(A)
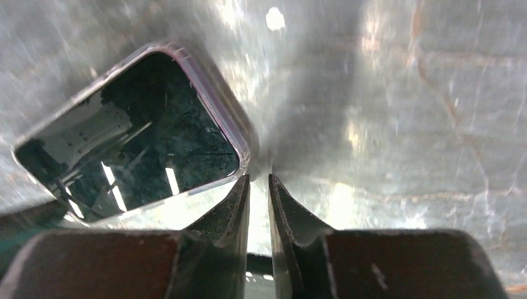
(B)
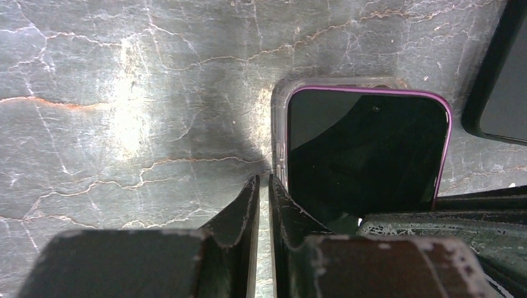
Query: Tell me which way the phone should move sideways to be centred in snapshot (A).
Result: right
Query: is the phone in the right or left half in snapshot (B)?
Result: right
